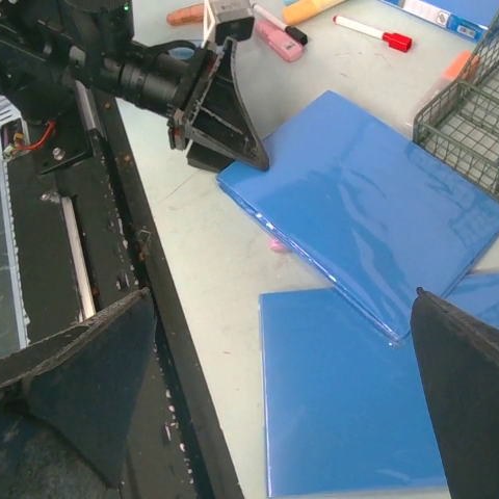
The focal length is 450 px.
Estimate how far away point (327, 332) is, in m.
0.382
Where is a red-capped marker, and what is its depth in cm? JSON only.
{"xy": [397, 41], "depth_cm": 51.1}
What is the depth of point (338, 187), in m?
0.419
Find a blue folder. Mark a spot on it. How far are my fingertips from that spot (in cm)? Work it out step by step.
Where the fingertips would meet: pixel (281, 300), depth ≈ 14.9 cm
Blue folder: pixel (361, 202), depth ≈ 41.2 cm
Forward = object depth - fingertip depth = 41.2 - 14.9 = 26.3 cm
Right of the fingertips ≈ 7.0 cm
Down from the fingertips ≈ -6.0 cm
Straight-line distance = √(forward² + right² + down²) = √(26.3² + 7.0² + (-6.0)²) = 27.9 cm
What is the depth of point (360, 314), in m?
0.386
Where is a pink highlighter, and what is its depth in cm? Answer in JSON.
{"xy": [281, 42], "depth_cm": 53.8}
